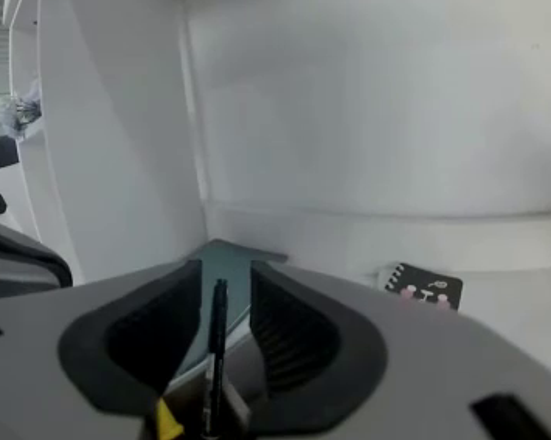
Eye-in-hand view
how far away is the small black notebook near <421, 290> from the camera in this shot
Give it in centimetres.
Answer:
26 cm.
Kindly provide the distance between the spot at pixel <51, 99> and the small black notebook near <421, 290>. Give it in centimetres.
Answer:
45 cm.
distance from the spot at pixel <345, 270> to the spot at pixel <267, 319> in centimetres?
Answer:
26 cm.
